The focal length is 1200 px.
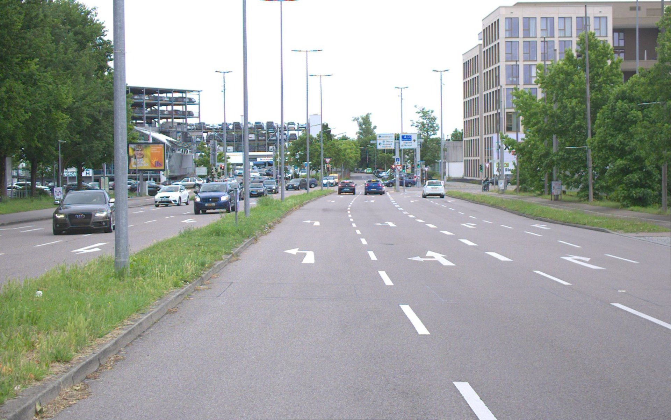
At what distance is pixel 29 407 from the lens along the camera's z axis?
24.7 ft

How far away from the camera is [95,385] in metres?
9.07

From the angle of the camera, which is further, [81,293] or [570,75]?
[570,75]

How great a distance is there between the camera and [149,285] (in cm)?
1443

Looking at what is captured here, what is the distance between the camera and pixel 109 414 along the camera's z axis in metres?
7.95

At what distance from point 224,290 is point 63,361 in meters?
7.87

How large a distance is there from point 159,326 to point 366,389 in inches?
164

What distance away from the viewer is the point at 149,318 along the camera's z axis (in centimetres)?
1252

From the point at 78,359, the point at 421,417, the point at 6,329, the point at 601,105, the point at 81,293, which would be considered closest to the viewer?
the point at 421,417

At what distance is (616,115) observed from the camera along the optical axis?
61.1 m

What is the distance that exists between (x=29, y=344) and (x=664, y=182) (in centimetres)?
5388

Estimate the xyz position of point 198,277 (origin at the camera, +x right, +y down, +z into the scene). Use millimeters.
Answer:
(-1925, 1007, 17099)

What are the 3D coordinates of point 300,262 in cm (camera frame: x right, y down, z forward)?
(-64, 110, 2330)

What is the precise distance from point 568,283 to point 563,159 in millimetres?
55280

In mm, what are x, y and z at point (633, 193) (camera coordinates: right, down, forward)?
(15028, -599, 59880)

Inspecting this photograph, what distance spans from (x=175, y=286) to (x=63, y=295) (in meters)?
2.08

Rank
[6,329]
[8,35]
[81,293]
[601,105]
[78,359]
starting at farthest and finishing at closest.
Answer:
[601,105] > [8,35] > [81,293] > [6,329] > [78,359]

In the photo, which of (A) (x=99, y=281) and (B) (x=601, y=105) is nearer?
(A) (x=99, y=281)

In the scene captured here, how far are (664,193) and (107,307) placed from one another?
165 feet

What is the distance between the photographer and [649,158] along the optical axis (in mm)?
59895

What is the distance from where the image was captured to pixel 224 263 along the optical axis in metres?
20.9

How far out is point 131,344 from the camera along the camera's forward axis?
11.1m

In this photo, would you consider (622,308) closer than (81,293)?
No
